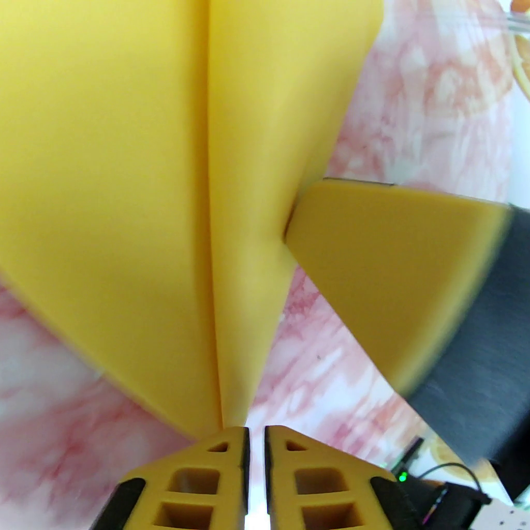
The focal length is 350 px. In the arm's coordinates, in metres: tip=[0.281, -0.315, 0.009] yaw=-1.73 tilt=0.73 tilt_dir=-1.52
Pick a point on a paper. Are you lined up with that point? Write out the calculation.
Paper: pixel (89, 182)
Where the gripper would land if it went straight down: (231, 424)
Gap right in the picture ≈ -0.029 m
Gap up in the picture ≈ 0.068 m
Picture right, in the arm's axes = (cos(yaw), sin(yaw)) = (cos(-1.73), sin(-1.73)) = (-0.159, -0.987)
Picture up, in the arm's axes = (-sin(yaw), cos(yaw)) = (0.987, -0.159)
Move = gap right × picture right + gap up × picture up = -0.029 × (-0.159, -0.987) + 0.068 × (0.987, -0.159) = (0.072, 0.018) m
Target = tip + move = (0.281, -0.315) + (0.072, 0.018) = (0.353, -0.297) m
Length of the move = √(0.072² + 0.018²) = 0.074 m
Lined up (within 0.02 m)? 0.074 ≥ 0.02, so no
